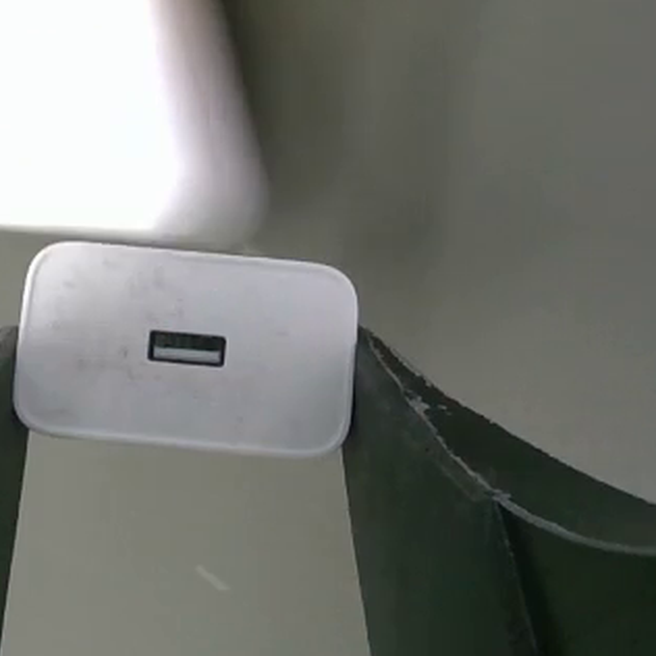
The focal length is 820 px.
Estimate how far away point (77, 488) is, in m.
0.281
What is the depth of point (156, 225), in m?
0.212
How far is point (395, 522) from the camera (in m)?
0.102
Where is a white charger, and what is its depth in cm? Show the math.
Location: (160, 347)
Edge pixels: (178, 445), (195, 255)
Apparent size = √((195 − 178)² + (445 − 255)²) = 191 px
Real size ≈ 3.0 cm
Depth = focal length × real size / apparent size = 820 × 3.0 / 191 = 12.9 cm
